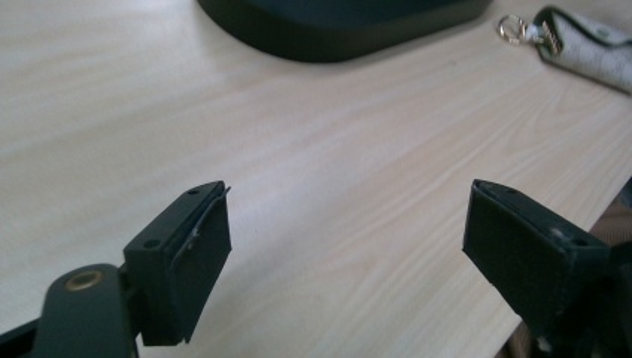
the depth at the pouch? If it isn't there, say "NOT_FOUND".
=> Approx. 28.2 cm
the depth at the point at <401, 327>?
=> Approx. 15.1 cm
